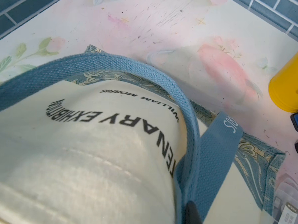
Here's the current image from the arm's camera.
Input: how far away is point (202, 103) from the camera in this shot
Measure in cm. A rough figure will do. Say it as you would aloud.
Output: Thirty-six centimetres.
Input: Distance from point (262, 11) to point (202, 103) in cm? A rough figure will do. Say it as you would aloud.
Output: Thirty-three centimetres.
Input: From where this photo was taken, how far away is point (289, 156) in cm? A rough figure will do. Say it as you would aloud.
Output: Twenty-nine centimetres.
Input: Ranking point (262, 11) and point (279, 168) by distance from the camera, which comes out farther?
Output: Point (262, 11).
